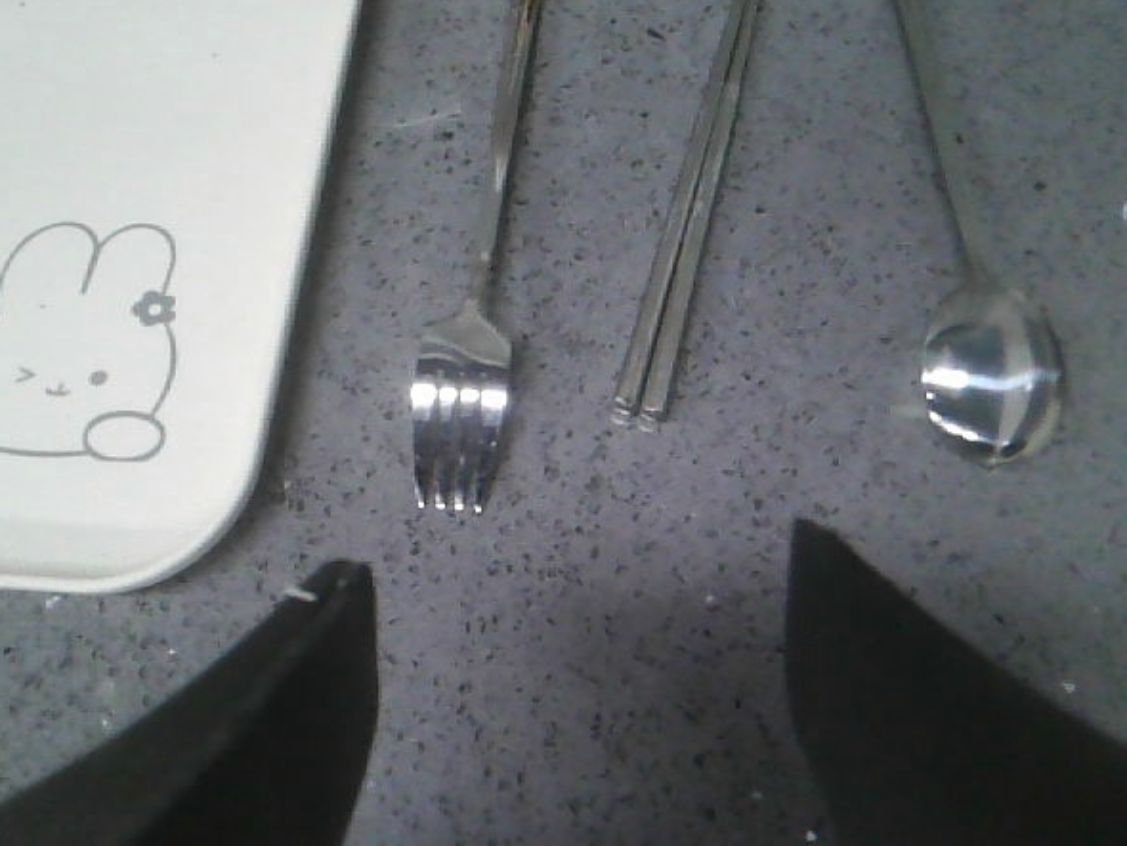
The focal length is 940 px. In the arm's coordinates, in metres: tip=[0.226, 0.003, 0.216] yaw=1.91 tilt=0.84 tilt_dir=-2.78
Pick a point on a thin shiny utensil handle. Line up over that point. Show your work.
Thin shiny utensil handle: pixel (526, 0)
Spot straight below the gripper: (606, 730)
Offset right in the picture ≈ -0.019 m
Offset up in the picture ≈ 0.224 m
Picture right, in the arm's axes = (cos(yaw), sin(yaw)) = (cos(1.91), sin(1.91)) = (-0.333, 0.943)
Picture up, in the arm's axes = (-sin(yaw), cos(yaw)) = (-0.943, -0.333)
Move = offset right · picture right + offset up · picture up = -0.019 · (-0.333, 0.943) + 0.224 · (-0.943, -0.333) = (-0.205, -0.093) m
Target = tip + move = (0.226, 0.003) + (-0.205, -0.093) = (0.021, -0.090) m
Length of the move = √((-0.205)² + (-0.093)²) = 0.225 m
Lined up already (within 0.02 m)? 0.225 ≥ 0.02, so no
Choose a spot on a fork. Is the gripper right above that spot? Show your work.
Fork: pixel (463, 377)
Spot straight below the gripper: (606, 730)
Offset right in the picture ≈ -0.034 m
Offset up in the picture ≈ 0.086 m
Picture right, in the arm's axes = (cos(yaw), sin(yaw)) = (cos(1.91), sin(1.91)) = (-0.333, 0.943)
Picture up, in the arm's axes = (-sin(yaw), cos(yaw)) = (-0.943, -0.333)
Move = offset right · picture right + offset up · picture up = -0.034 · (-0.333, 0.943) + 0.086 · (-0.943, -0.333) = (-0.070, -0.061) m
Target = tip + move = (0.226, 0.003) + (-0.070, -0.061) = (0.156, -0.058) m
Length of the move = √((-0.070)² + (-0.061)²) = 0.093 m
Lined up (within 0.02 m)? 0.093 ≥ 0.02, so no
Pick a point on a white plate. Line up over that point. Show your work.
White plate: pixel (151, 81)
Spot straight below the gripper: (606, 730)
Offset right in the picture ≈ -0.134 m
Offset up in the picture ≈ 0.191 m
Picture right, in the arm's axes = (cos(yaw), sin(yaw)) = (cos(1.91), sin(1.91)) = (-0.333, 0.943)
Picture up, in the arm's axes = (-sin(yaw), cos(yaw)) = (-0.943, -0.333)
Move = offset right · picture right + offset up · picture up = -0.134 · (-0.333, 0.943) + 0.191 · (-0.943, -0.333) = (-0.135, -0.190) m
Target = tip + move = (0.226, 0.003) + (-0.135, -0.190) = (0.091, -0.187) m
Length of the move = √((-0.135)² + (-0.190)²) = 0.233 m
Lined up already (within 0.02 m)? 0.233 ≥ 0.02, so no
